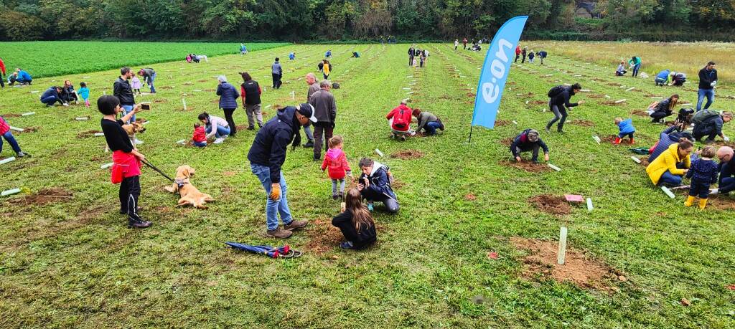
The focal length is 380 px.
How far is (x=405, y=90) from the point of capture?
22.2m

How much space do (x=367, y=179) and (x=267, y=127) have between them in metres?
2.39

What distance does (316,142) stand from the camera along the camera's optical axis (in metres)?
10.9

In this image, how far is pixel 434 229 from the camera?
24.0 ft

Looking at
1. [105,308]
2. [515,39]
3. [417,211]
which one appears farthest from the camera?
[515,39]

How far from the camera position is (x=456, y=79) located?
26281 millimetres

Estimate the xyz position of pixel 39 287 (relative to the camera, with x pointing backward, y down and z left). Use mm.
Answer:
(-5527, 1808, 4838)

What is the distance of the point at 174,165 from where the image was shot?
10719mm

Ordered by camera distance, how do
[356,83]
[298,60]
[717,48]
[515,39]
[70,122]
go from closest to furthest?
[515,39]
[70,122]
[356,83]
[298,60]
[717,48]

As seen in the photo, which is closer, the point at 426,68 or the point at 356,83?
the point at 356,83

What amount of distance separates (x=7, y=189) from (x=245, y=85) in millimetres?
6838

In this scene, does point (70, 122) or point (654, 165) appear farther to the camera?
point (70, 122)

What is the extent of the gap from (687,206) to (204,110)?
17.6 meters

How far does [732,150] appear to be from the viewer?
811 centimetres

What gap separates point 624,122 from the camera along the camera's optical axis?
483 inches

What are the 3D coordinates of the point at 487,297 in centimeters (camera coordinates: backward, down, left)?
(-544, 192, -174)

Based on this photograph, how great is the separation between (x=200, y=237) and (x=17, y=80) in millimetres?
25569

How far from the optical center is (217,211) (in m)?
8.02

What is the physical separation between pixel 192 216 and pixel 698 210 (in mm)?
10579

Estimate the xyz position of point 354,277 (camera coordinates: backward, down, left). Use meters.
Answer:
(-5.88, 1.76, 0.21)

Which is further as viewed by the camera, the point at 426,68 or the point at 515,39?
the point at 426,68

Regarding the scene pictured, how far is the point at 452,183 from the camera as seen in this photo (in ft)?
31.4

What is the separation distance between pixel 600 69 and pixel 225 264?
35.7 metres
